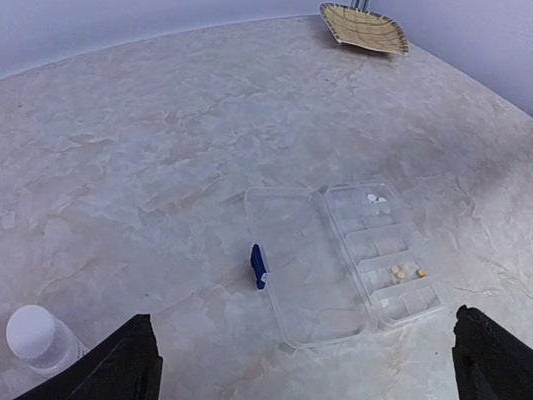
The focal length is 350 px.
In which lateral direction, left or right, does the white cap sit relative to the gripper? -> left
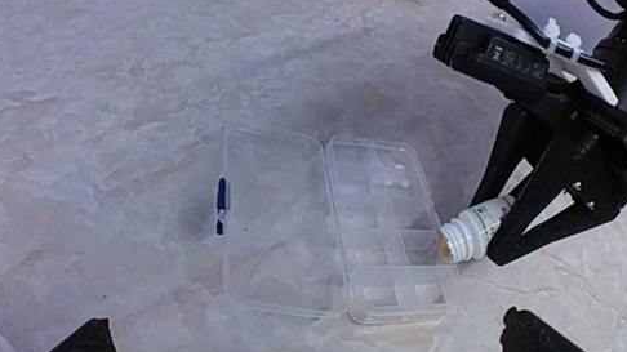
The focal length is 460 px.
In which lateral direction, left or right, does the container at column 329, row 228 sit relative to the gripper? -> right
